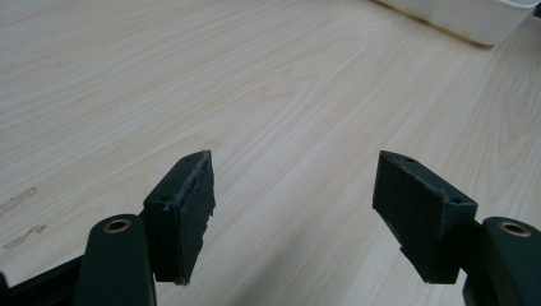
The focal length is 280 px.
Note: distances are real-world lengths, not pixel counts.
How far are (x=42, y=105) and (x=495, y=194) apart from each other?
13.19 inches

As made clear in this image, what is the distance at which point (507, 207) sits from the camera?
0.19 metres

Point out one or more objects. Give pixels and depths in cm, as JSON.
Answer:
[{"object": "white tray", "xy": [466, 15], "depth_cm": 31.0}]

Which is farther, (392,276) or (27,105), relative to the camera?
(27,105)

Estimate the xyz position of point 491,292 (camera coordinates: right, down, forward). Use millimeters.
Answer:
(49, 31, 60)

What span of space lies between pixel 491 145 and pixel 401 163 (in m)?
0.19

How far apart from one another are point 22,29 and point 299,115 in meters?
0.27

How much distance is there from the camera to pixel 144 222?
0.07 meters

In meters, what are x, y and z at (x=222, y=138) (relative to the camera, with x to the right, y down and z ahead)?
(-0.034, -0.010, 0.201)

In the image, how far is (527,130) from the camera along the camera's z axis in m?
0.24

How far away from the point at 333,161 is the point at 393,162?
106 mm

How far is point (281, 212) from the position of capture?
0.556 ft

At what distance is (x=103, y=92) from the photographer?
21.8 centimetres

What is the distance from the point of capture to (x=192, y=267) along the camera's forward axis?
7.8cm

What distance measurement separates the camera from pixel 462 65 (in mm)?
295

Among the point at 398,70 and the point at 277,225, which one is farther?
the point at 398,70

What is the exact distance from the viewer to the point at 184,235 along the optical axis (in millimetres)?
72

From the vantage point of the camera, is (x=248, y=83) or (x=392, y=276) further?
(x=248, y=83)
